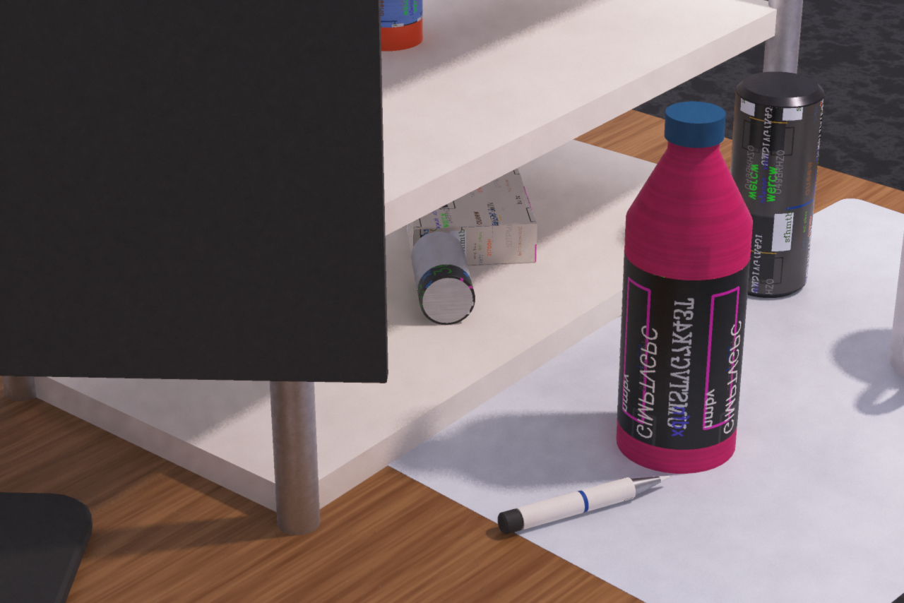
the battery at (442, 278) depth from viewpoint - 109.8 centimeters
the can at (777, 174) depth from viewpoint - 113.8 centimeters
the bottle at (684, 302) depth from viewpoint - 95.3 centimeters
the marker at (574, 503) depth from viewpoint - 95.8 centimeters
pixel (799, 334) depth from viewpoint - 113.8 centimeters
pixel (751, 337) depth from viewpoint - 113.4 centimeters
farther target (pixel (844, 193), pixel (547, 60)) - Pixel (844, 193)
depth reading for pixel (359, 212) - 79.0 centimeters
